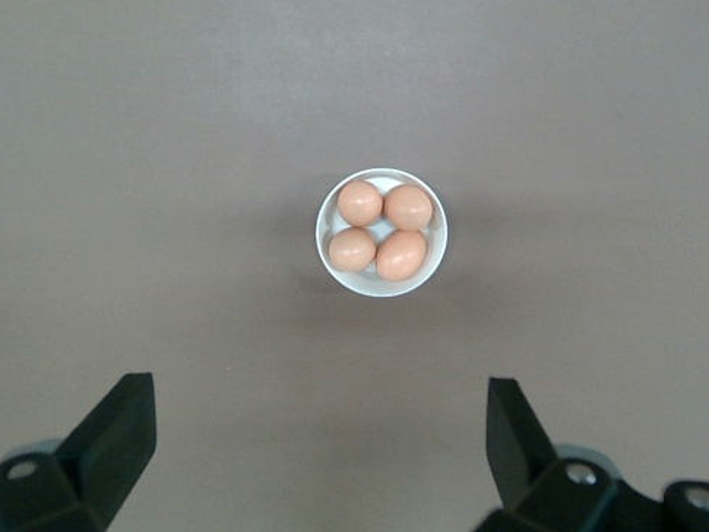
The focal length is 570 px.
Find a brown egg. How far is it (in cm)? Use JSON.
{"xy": [399, 257], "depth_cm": 51.3}
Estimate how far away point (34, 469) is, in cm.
10.4
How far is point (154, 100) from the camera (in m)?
0.546
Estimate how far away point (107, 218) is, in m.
0.560
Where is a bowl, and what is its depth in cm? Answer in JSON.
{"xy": [364, 282], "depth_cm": 53.0}
